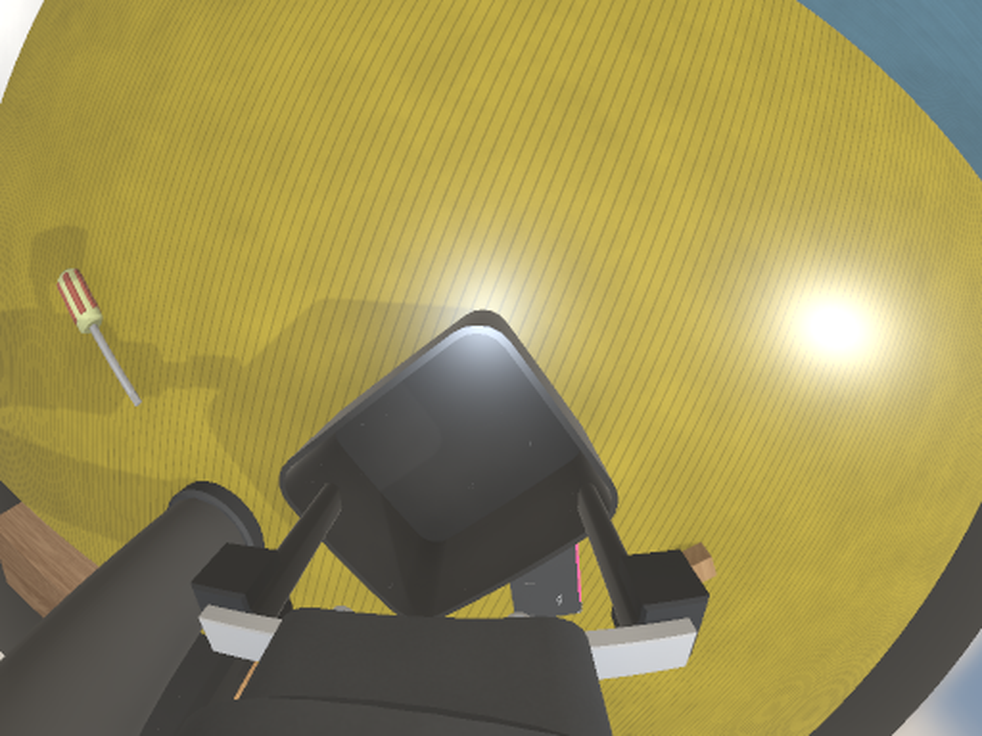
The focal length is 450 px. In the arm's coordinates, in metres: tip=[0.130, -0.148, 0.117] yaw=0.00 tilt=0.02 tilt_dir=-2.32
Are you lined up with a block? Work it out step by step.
Block: pixel (701, 562)
Going straight down, the gripper lands at: (474, 398)
Gap right in the image ≈ 0.166 m
Gap up in the image ≈ -0.126 m
Image right, in the arm's axes = (cos(yaw), sin(yaw)) = (cos(0.00), sin(0.00)) = (1.000, 0.000)
Image up, in the arm's axes = (-sin(yaw), cos(yaw)) = (0.000, 1.000)
Move = gap right × image right + gap up × image up = 0.166 × (1.000, 0.000) + (-0.126) × (0.000, 1.000) = (0.166, -0.126) m
Target = tip + move = (0.130, -0.148) + (0.166, -0.126) = (0.296, -0.274) m
Length of the move = √(0.166² + (-0.126)²) = 0.208 m
Lined up (within 0.02 m)? 0.208 ≥ 0.02, so no
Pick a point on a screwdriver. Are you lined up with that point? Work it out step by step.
Screwdriver: pixel (91, 321)
Going straight down, the gripper lands at: (474, 398)
Gap right in the image ≈ -0.306 m
Gap up in the image ≈ 0.064 m
Image right, in the arm's axes = (cos(yaw), sin(yaw)) = (cos(0.00), sin(0.00)) = (1.000, 0.000)
Image up, in the arm's axes = (-sin(yaw), cos(yaw)) = (0.000, 1.000)
Move = gap right × image right + gap up × image up = -0.306 × (1.000, 0.000) + 0.064 × (0.000, 1.000) = (-0.306, 0.064) m
Target = tip + move = (0.130, -0.148) + (-0.306, 0.064) = (-0.176, -0.084) m
Length of the move = √((-0.306)² + 0.064²) = 0.313 m
Lined up (within 0.02 m)? 0.313 ≥ 0.02, so no
